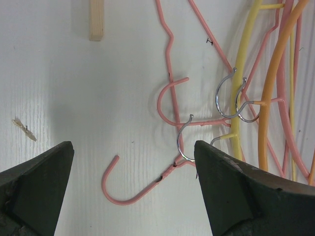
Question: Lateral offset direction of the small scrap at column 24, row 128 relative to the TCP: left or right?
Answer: Left

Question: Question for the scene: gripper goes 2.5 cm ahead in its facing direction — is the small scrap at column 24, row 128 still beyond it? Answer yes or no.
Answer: Yes

